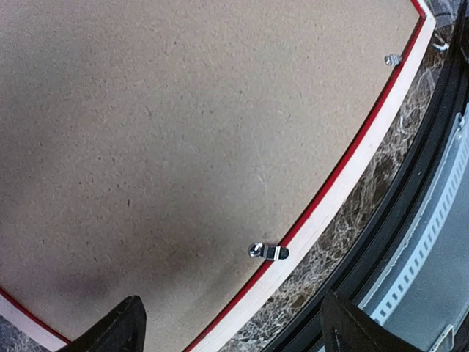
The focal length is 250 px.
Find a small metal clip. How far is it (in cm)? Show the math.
Position in the image: (271, 252)
Endpoints: (248, 248), (288, 255)
Size in pixels = √((288 − 248)² + (255 − 248)²) = 41 px
Real size ≈ 2.3 cm
Distance = focal length × real size / size in pixels = 250 × 2.3 / 41 = 14.0 cm
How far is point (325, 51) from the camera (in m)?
0.139
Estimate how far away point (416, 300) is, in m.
0.220
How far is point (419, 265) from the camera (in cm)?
21.2
